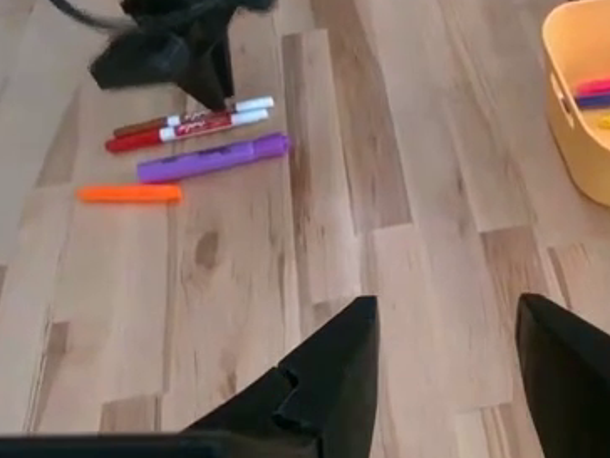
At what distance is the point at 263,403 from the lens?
66mm

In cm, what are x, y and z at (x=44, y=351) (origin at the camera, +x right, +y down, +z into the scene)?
(-17.6, 8.4, 41.0)

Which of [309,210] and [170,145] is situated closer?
[309,210]

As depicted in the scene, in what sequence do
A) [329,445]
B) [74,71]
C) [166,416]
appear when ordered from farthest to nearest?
[74,71] → [166,416] → [329,445]

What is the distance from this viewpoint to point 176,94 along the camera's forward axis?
0.514m

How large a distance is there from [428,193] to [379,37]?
180mm

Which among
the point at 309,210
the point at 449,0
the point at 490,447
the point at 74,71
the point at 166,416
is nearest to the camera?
the point at 490,447

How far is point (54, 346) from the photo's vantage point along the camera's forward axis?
410mm

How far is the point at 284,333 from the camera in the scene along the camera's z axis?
37.4cm

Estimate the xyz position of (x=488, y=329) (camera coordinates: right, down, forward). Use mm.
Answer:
(119, 66, 340)

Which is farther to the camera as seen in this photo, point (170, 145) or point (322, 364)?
point (170, 145)

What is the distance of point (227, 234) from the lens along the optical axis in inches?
16.73

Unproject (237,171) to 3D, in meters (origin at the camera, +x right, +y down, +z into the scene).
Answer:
(-0.052, -0.046, 0.453)

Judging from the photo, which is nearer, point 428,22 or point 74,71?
point 428,22

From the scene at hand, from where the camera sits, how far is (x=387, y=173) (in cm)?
41.9

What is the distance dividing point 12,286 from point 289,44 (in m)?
0.303

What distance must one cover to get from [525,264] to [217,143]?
0.270 metres

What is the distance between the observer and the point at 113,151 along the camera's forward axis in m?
0.494

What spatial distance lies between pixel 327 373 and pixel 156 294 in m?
0.357

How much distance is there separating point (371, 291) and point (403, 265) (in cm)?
2.9

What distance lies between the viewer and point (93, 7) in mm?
609

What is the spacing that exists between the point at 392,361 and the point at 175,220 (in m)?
0.204

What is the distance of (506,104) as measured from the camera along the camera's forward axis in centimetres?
42.6
